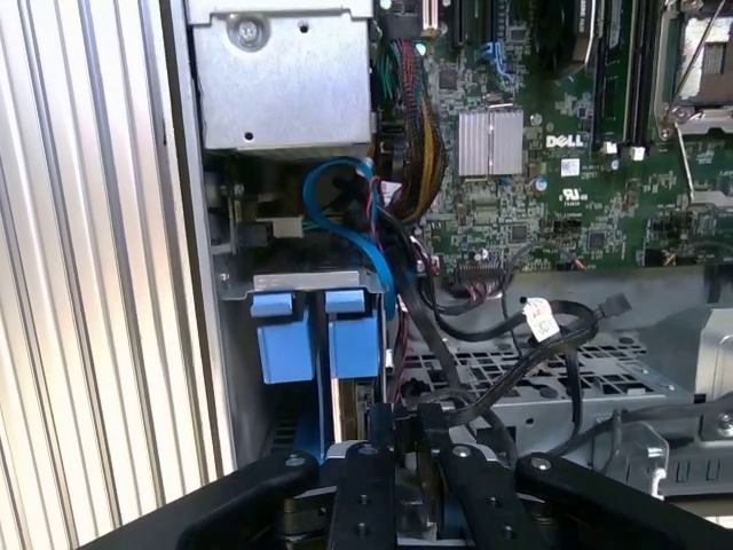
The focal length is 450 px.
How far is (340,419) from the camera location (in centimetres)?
21.0

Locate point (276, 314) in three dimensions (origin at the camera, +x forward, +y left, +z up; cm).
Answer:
(18.8, 3.8, -1.4)

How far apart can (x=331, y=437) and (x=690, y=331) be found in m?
0.220

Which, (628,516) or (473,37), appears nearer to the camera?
(628,516)

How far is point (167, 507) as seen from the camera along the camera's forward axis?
0.089m

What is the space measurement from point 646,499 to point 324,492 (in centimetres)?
6.8

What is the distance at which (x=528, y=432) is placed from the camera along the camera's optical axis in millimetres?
270

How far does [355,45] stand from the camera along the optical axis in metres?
0.163

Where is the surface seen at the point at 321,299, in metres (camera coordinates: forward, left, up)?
(0.203, 0.021, -0.009)

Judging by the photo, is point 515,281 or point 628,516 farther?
point 515,281

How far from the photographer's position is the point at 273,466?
0.105 m

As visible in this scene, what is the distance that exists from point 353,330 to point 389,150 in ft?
0.505

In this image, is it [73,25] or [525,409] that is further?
[73,25]

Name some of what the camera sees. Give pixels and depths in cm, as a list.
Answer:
- blue-framed silver disk [286,351]: 19.6 cm

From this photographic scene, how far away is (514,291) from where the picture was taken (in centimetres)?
34.7

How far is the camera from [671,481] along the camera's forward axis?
0.277 m

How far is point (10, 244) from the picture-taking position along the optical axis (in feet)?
1.104

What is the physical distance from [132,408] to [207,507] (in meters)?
0.326
